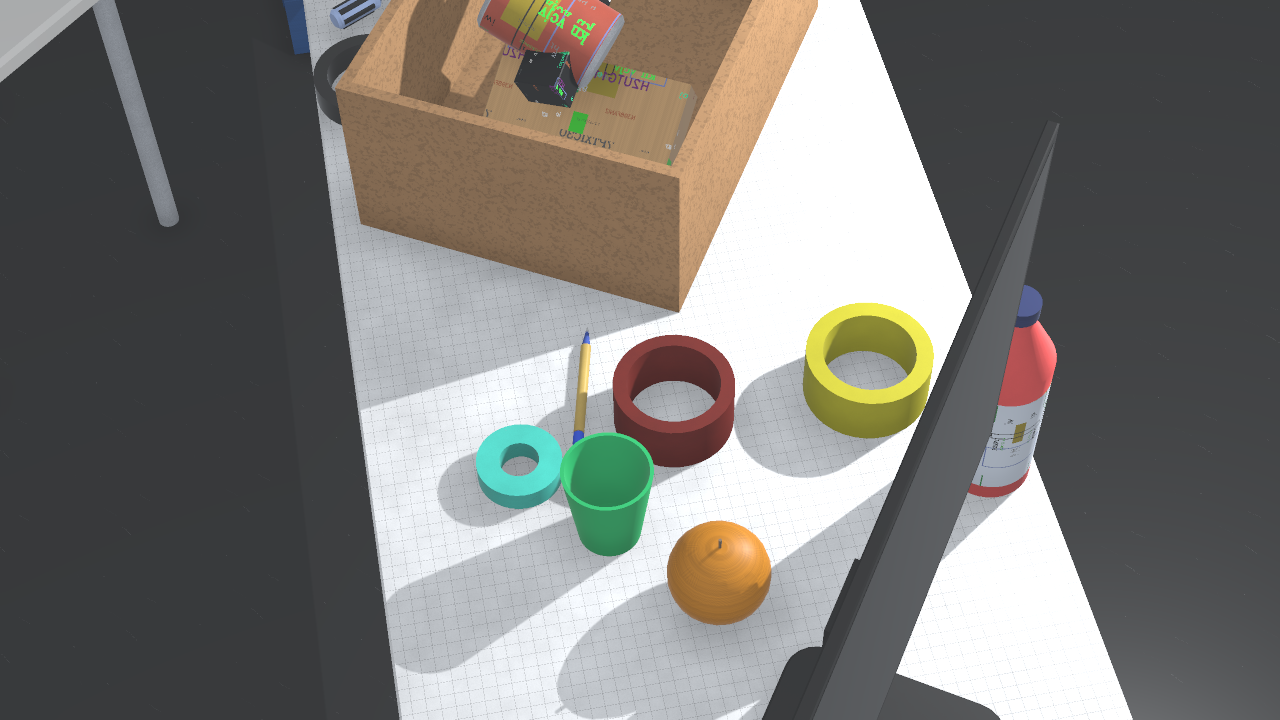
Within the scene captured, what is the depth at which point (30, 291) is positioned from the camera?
2.733 meters

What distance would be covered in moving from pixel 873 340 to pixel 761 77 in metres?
0.269

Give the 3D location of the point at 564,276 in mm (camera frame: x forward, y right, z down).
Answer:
(1729, -65, -72)

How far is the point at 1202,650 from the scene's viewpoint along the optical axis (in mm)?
2375

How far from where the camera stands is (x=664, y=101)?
5.786 feet

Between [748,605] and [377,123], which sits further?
[377,123]

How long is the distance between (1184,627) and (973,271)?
589 mm

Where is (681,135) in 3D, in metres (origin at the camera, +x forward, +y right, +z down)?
(1.778, 0.037, -0.200)

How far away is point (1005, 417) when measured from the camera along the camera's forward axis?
150.5 cm

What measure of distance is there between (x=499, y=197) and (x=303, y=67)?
1.400 metres

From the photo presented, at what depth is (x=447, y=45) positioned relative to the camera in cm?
183.2

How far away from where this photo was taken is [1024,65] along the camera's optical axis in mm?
2970

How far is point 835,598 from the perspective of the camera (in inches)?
60.59

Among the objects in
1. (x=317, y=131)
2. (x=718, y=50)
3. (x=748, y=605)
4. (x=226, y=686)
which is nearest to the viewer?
(x=748, y=605)

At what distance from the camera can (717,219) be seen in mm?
1757

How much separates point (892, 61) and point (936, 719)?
167.8cm

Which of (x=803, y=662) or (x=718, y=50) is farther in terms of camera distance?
(x=718, y=50)
